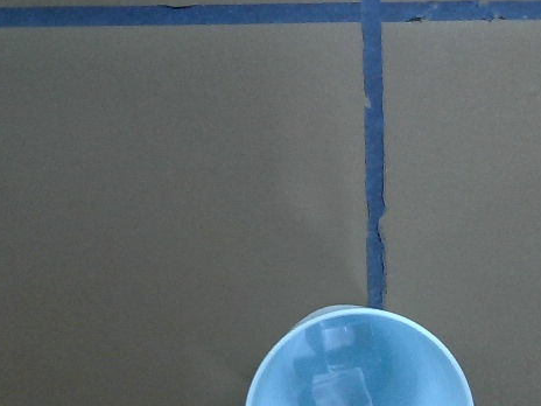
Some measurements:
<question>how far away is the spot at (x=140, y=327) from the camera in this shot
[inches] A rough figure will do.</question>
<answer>10</answer>
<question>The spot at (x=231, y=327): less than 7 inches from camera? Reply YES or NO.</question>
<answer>NO</answer>
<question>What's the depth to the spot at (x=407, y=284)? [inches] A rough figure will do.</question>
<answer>10</answer>
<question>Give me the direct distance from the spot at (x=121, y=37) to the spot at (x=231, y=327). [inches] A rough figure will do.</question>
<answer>6</answer>
